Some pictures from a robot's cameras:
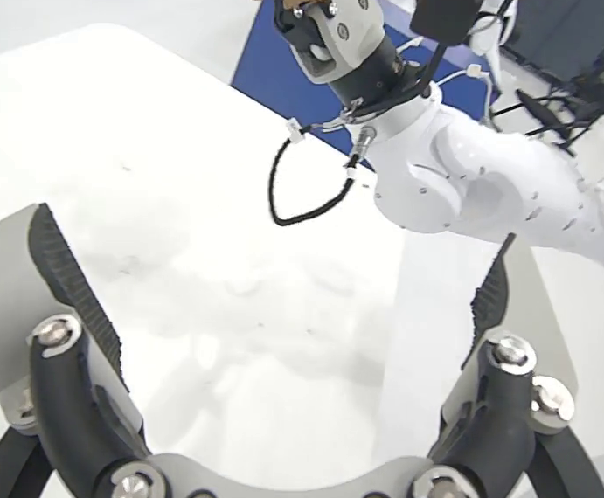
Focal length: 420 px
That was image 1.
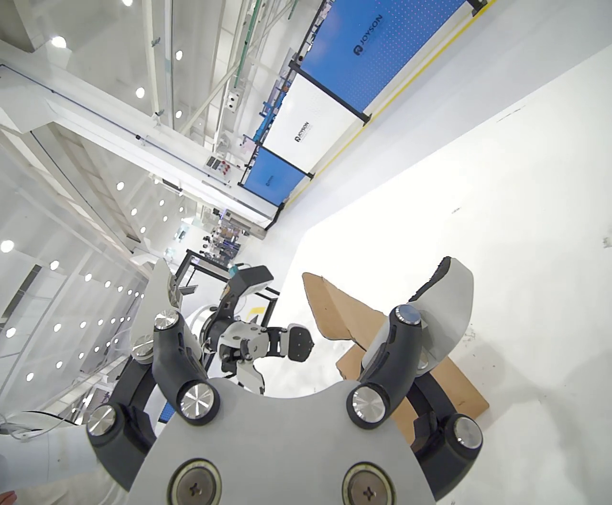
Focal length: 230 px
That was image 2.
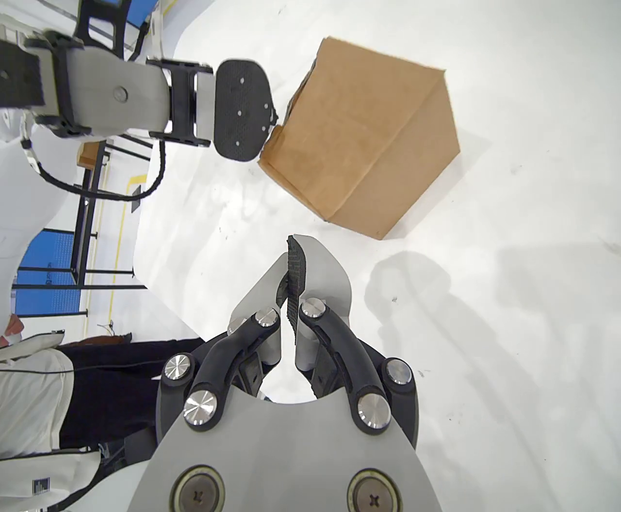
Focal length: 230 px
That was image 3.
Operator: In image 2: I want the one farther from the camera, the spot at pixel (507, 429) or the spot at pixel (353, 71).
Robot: spot at pixel (353, 71)
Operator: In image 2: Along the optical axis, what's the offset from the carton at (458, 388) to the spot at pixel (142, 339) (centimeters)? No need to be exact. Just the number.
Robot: -12
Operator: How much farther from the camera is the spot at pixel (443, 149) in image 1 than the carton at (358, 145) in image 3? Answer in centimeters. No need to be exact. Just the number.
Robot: 21
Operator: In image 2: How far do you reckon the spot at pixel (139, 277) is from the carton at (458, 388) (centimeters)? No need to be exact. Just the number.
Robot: 685
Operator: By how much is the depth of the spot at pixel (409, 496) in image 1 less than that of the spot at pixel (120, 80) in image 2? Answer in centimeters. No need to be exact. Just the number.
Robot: 319
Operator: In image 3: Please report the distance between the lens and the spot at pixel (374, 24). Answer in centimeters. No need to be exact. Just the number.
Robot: 21
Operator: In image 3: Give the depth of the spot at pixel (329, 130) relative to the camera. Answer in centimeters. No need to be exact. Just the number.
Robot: 13
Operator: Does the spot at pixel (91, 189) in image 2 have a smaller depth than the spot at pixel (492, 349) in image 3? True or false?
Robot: false
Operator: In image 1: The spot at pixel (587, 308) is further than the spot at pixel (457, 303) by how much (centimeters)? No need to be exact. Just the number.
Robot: 47
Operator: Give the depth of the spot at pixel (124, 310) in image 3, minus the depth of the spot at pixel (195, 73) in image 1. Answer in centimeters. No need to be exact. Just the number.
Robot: 176
